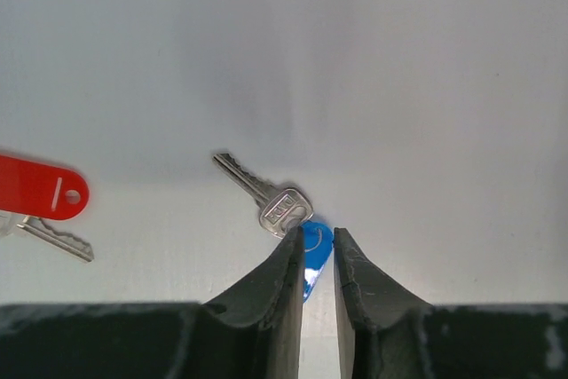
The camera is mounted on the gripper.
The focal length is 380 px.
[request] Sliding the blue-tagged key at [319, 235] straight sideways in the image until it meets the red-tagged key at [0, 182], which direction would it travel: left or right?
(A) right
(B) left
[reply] (B)
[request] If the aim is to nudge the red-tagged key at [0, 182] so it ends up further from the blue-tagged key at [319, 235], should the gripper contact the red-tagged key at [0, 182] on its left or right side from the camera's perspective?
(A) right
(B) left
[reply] (A)
